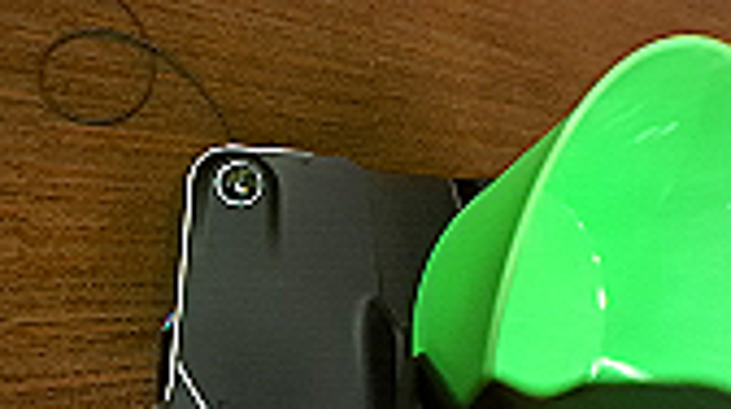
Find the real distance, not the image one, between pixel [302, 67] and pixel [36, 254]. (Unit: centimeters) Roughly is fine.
58
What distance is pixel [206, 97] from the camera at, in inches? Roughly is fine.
29
